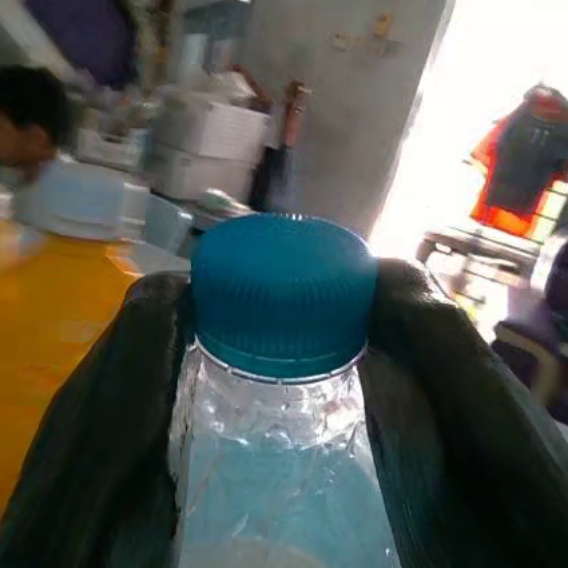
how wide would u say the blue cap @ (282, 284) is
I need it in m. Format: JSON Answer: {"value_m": 0.03}
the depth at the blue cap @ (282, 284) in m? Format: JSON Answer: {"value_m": 0.08}
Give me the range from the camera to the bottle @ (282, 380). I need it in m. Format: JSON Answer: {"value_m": 0.08}
